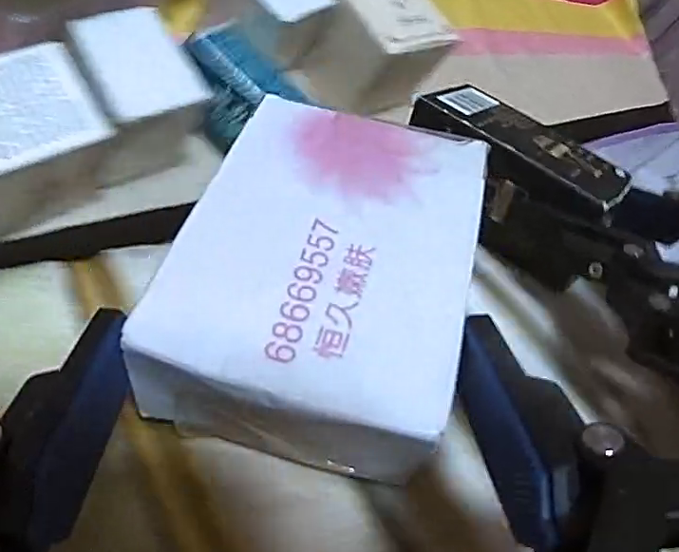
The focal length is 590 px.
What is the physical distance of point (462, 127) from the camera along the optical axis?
0.196 meters

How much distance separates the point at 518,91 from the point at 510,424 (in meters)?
0.306

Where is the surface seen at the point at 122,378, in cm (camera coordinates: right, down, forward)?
(-4.2, 2.2, 11.0)

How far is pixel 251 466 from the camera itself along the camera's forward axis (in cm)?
12.6

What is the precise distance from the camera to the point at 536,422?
3.51 inches

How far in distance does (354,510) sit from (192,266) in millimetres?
66

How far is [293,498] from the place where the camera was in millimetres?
125

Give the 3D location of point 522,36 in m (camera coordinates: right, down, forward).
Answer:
(0.139, -0.171, 0.392)

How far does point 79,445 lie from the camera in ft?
0.286

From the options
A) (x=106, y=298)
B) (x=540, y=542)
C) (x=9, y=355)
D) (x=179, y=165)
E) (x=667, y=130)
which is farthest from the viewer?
(x=667, y=130)

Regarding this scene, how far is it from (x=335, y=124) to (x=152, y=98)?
0.060 meters

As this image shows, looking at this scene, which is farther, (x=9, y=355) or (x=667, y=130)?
(x=667, y=130)

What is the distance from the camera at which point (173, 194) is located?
20.2 centimetres

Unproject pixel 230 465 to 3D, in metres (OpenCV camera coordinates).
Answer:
(-0.023, 0.043, 0.125)

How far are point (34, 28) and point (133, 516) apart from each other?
0.151 meters

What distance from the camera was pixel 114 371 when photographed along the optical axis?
0.106 meters

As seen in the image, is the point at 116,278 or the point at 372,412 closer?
the point at 372,412

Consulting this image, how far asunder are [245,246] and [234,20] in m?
0.138

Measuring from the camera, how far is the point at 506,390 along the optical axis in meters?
0.098

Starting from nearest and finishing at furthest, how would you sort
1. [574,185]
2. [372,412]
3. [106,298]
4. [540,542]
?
[540,542] < [372,412] < [106,298] < [574,185]

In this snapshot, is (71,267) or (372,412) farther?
(71,267)

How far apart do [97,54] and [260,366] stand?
0.382 feet

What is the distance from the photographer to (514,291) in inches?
7.80
